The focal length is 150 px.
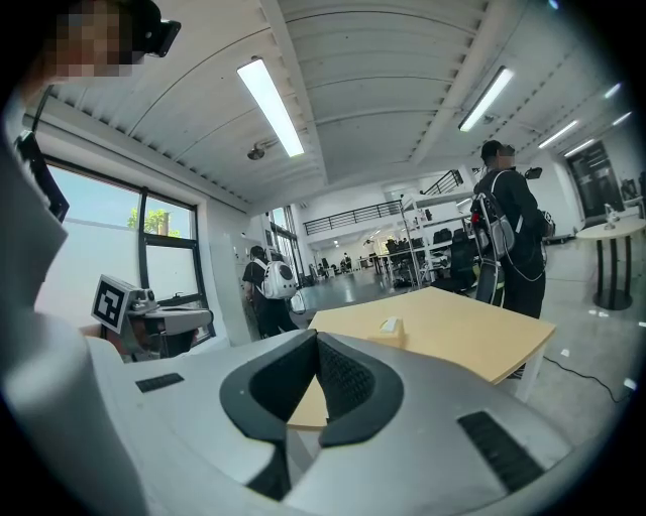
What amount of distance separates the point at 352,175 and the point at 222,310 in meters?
3.268

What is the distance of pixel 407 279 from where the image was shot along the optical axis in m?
2.864

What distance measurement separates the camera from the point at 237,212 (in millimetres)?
2908

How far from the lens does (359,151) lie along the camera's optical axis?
2.238m

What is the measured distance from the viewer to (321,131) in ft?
5.529

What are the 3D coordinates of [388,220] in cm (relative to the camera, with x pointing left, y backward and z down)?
(-220.2, -477.6, -123.7)

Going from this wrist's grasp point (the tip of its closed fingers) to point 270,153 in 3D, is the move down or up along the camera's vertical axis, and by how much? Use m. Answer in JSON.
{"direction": "up", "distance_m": 1.537}

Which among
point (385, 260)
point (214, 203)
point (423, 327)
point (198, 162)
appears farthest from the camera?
point (385, 260)

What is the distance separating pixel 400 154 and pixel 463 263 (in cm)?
223.0

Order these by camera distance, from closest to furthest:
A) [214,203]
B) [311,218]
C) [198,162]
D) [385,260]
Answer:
[198,162] < [214,203] < [385,260] < [311,218]

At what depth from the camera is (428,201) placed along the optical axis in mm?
2262

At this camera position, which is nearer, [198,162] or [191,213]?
[198,162]

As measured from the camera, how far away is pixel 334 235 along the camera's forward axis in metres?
4.946

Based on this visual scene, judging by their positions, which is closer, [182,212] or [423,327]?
[423,327]

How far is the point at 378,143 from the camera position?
207.0cm

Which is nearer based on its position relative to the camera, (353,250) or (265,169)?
(265,169)

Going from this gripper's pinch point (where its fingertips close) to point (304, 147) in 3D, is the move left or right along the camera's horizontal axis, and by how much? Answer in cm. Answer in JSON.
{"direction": "left", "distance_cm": 24.7}

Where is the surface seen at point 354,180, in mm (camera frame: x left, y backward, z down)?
(-646, -2786, -1506)

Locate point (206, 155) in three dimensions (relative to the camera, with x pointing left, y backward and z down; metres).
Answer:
(1.514, -1.498, -1.336)

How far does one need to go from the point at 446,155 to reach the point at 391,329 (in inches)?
158.52

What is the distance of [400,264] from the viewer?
444.8 centimetres

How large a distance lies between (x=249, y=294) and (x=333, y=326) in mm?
1546

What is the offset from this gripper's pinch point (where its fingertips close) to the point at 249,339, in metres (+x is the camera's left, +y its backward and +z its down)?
(0.986, -1.740, 1.078)

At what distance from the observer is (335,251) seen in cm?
507.7

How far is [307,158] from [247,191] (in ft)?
4.549

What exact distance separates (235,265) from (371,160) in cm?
295.3

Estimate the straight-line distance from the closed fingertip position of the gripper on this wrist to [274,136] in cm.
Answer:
223.2
